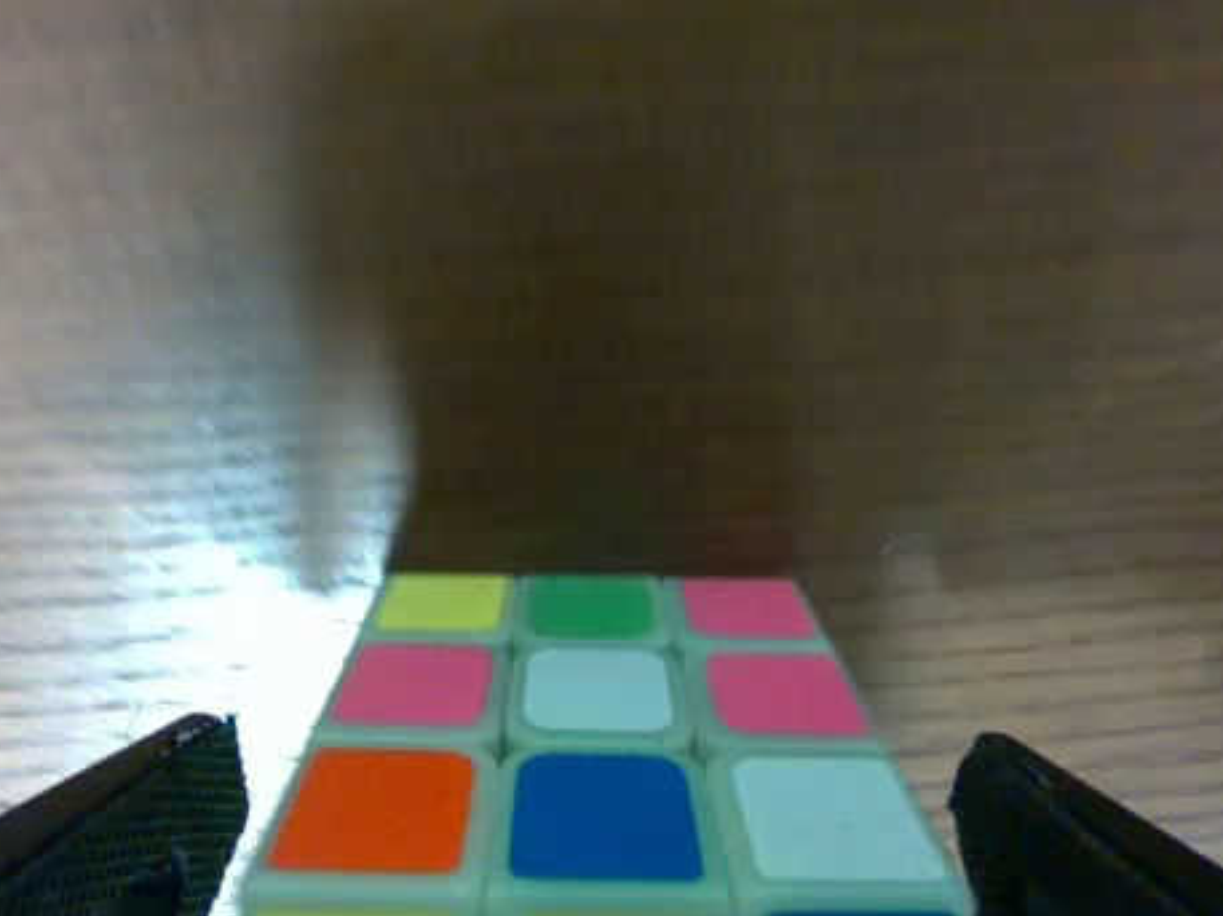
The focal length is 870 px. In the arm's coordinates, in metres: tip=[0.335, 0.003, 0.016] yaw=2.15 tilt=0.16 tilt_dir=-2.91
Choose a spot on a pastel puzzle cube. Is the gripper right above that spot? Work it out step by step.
Pastel puzzle cube: pixel (595, 697)
Where the gripper would land: (580, 668)
Gap right in the image ≈ 0.000 m
Gap up in the image ≈ 0.014 m (measured parallel to the ground, though from here the point appears below the landing spot)
Image right, in the arm's axes = (cos(yaw), sin(yaw)) = (cos(2.15), sin(2.15)) = (-0.547, 0.837)
Image up, in the arm's axes = (-sin(yaw), cos(yaw)) = (-0.837, -0.547)
Move = gap right × image right + gap up × image up = 0.000 × (-0.547, 0.837) + 0.014 × (-0.837, -0.547) = (-0.012, -0.008) m
New position = tip + move = (0.335, 0.003) + (-0.012, -0.008) = (0.323, -0.005) m
Distance to move = √((-0.012)² + (-0.008)²) = 0.014 m
Lined up (within 0.02 m)? 0.014 < 0.02, so yes
